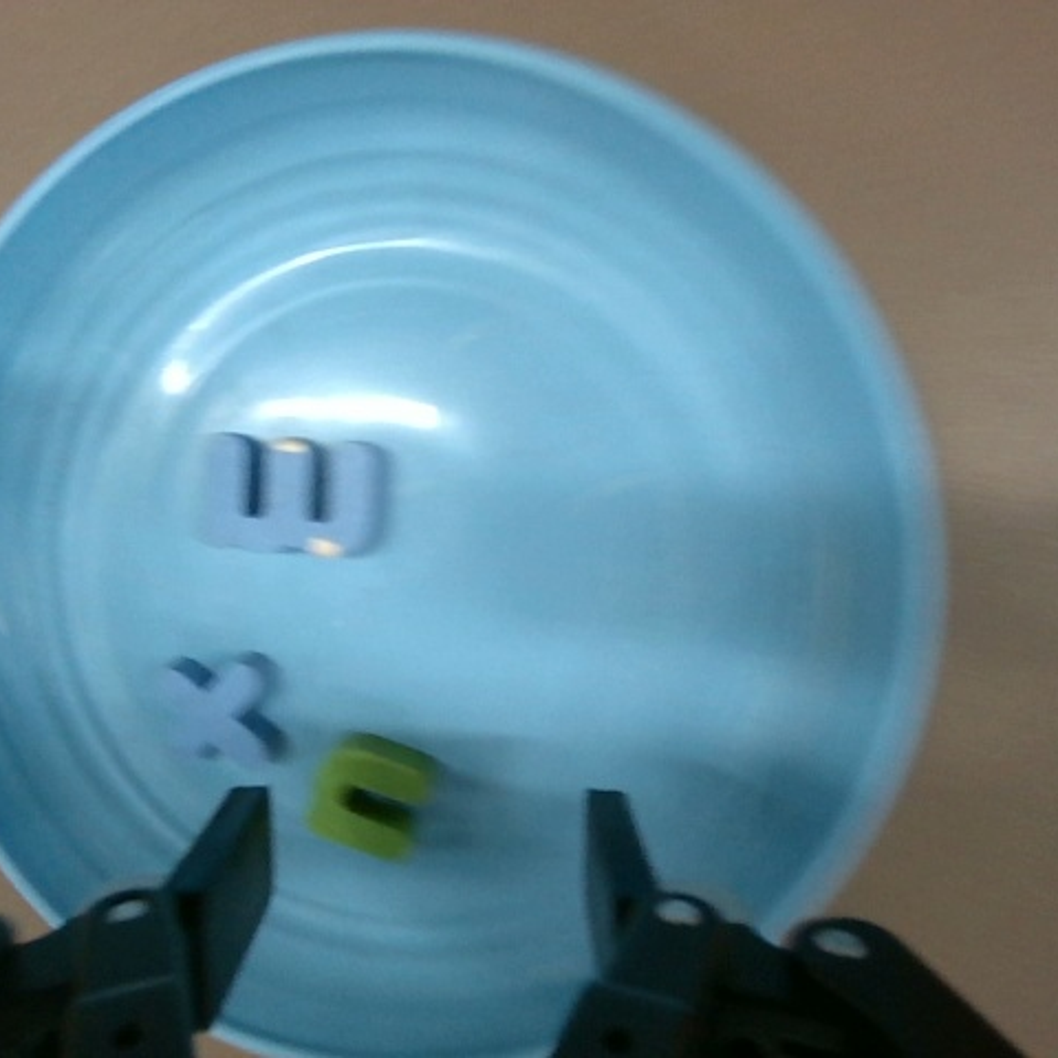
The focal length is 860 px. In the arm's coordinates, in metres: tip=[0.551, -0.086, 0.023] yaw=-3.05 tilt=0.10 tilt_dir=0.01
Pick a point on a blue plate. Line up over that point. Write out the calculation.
Blue plate: at (825, 441)
Spot straight below the gripper: (442, 814)
Gap right in the picture ≈ 0.075 m
Gap up in the picture ≈ 0.078 m
Picture right, in the arm's axes = (cos(yaw), sin(yaw)) = (cos(-3.05), sin(-3.05)) = (-0.996, -0.091)
Picture up, in the arm's axes = (-sin(yaw), cos(yaw)) = (0.091, -0.996)
Move = gap right × picture right + gap up × picture up = 0.075 × (-0.996, -0.091) + 0.078 × (0.091, -0.996) = (-0.068, -0.085) m
Goal = tip + move = (0.551, -0.086) + (-0.068, -0.085) = (0.483, -0.171) m
Distance to move = √((-0.068)² + (-0.085)²) = 0.109 m
Lined up to begin with (within 0.02 m)? 0.109 ≥ 0.02, so no
